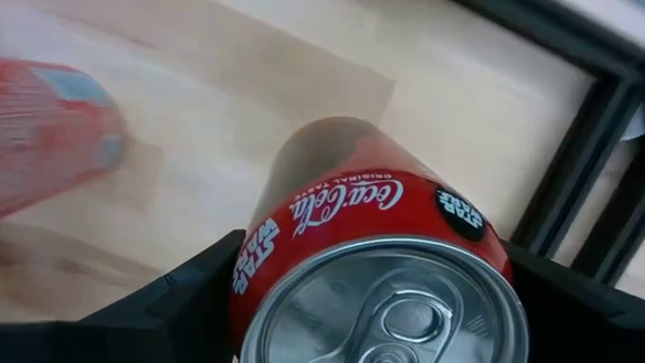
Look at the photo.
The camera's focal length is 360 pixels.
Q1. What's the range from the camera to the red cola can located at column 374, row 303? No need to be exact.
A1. 7 cm

